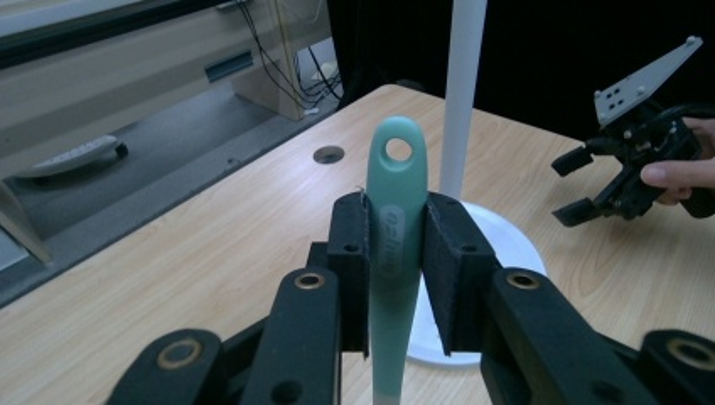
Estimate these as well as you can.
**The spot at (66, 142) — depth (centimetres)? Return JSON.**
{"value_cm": 118}

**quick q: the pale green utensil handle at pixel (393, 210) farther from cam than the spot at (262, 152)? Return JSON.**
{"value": false}

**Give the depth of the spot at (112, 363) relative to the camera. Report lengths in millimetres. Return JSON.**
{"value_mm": 346}

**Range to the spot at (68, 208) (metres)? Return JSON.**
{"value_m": 1.48}

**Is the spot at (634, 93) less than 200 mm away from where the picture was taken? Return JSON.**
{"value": false}

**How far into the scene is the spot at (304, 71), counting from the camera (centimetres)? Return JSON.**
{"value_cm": 190}

